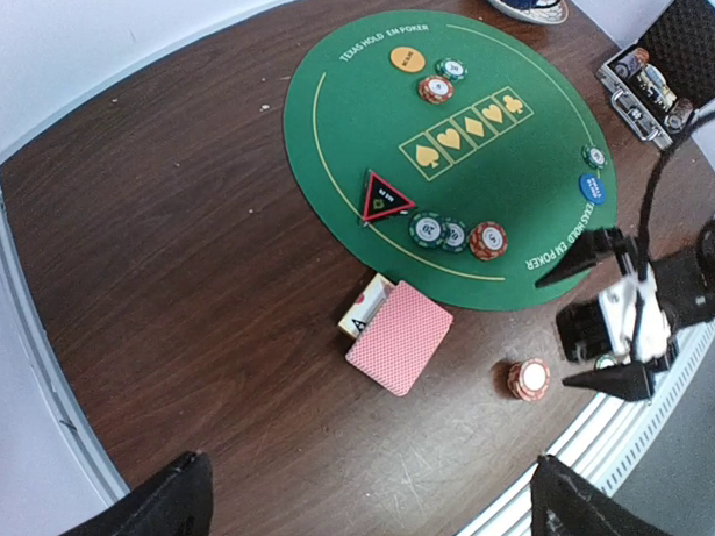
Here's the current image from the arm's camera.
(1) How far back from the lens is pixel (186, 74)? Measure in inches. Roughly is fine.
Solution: roughly 18 inches
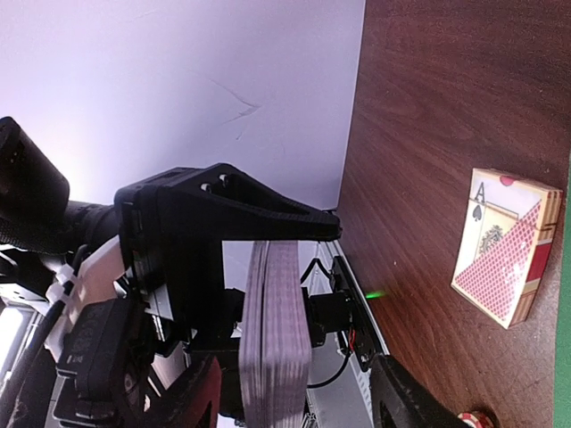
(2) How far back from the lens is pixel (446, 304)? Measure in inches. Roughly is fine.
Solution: roughly 9 inches
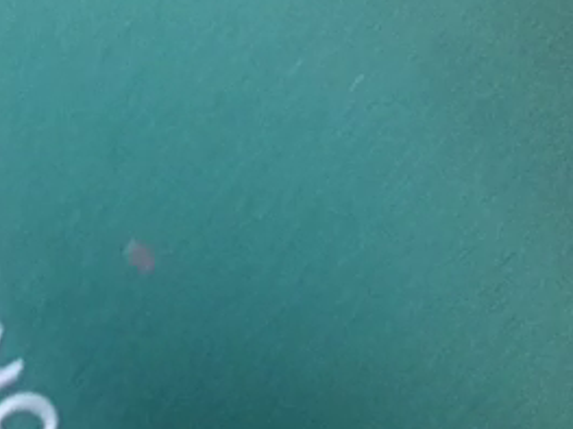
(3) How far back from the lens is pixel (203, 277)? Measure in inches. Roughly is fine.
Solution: roughly 4 inches
